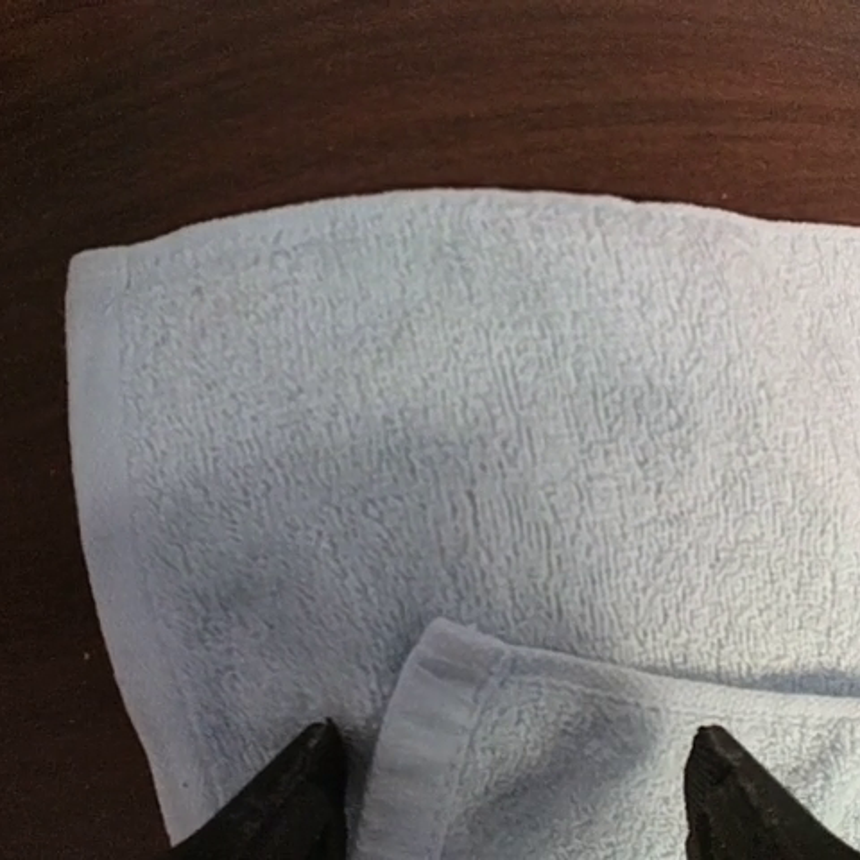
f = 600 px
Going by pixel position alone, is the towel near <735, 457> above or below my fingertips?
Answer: above
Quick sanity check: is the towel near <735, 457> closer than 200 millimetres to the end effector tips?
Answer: yep
